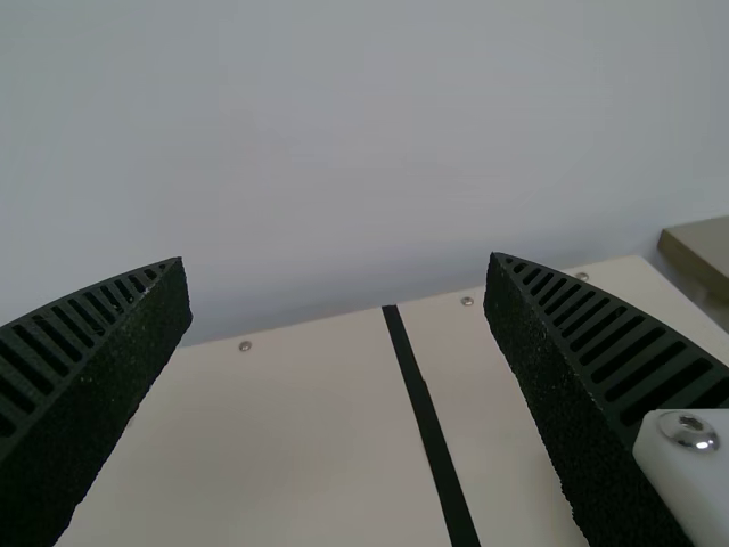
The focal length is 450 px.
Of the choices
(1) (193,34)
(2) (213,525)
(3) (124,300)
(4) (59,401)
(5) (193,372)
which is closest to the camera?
(4) (59,401)

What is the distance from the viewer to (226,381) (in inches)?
18.29

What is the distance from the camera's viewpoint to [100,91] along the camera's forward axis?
0.40 meters

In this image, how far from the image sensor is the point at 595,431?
0.07m

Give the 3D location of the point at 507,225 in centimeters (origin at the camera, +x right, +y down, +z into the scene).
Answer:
(17.5, -5.9, 54.9)

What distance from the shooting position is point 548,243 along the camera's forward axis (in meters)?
0.57

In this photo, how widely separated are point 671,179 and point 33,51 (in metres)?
0.69

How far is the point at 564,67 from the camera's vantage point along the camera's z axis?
1.492 ft

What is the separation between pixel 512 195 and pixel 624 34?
0.628 feet

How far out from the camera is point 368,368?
45.4cm

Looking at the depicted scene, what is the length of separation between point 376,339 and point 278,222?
0.17 metres

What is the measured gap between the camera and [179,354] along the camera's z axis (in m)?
0.50

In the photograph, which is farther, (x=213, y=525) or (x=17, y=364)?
(x=213, y=525)

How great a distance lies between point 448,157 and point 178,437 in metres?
0.40

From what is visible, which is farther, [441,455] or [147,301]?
[441,455]

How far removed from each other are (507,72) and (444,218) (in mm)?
168

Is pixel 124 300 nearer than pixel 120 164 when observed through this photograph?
Yes

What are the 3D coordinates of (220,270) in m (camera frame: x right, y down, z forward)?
(-0.168, -0.003, 0.518)

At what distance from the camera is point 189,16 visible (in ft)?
1.24

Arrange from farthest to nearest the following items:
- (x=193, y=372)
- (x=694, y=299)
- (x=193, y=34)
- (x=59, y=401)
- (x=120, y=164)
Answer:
(x=694, y=299) > (x=193, y=372) > (x=120, y=164) > (x=193, y=34) > (x=59, y=401)

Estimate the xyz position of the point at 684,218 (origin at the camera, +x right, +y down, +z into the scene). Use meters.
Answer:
(0.425, -0.073, 0.591)

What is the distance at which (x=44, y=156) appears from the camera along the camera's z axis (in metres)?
0.42

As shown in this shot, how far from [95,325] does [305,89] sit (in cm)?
38.7
